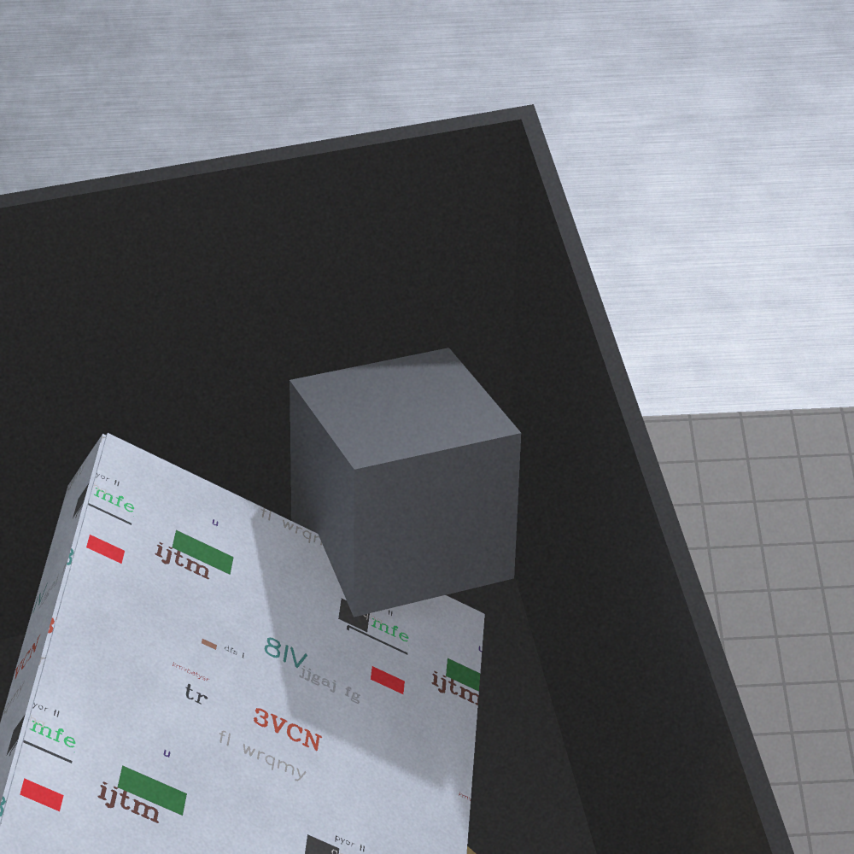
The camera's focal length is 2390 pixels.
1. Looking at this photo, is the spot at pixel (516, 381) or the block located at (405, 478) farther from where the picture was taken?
spot at pixel (516, 381)
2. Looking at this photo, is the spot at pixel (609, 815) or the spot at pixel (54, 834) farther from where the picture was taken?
spot at pixel (609, 815)
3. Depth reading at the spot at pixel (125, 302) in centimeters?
69.8
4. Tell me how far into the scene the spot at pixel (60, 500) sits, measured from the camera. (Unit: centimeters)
76.9
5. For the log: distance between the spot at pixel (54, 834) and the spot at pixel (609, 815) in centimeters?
24.8
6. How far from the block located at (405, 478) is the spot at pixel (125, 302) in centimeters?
12.1
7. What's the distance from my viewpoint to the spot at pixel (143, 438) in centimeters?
75.2
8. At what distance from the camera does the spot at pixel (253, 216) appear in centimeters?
68.0
